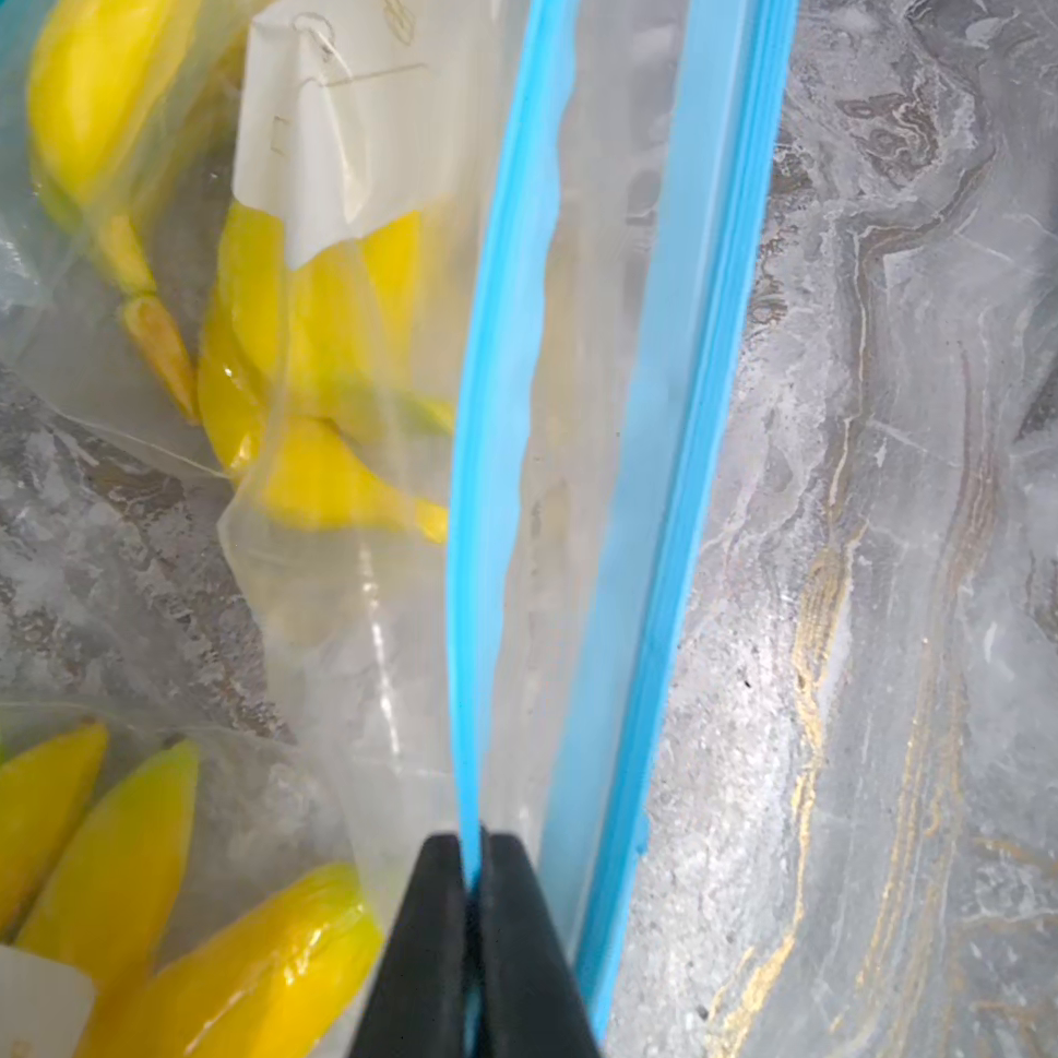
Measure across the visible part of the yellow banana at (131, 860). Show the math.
Real span ≈ 2.8 cm
Edge pixels: (77, 831), (179, 885)
Span in pixels = √((179 − 77)² + (885 − 831)²) = 115 px
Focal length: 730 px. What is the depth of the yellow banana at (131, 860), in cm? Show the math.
Distance = focal length × real span / span in pixels = 730 × 2.8 / 115 = 17.8 cm
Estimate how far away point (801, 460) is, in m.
0.28
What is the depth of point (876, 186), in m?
0.33
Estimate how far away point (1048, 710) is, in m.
0.25
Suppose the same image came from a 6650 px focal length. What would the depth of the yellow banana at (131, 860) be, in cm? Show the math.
Distance = focal length × real span / span in pixels = 6650 × 2.8 / 115 = 161.9 cm
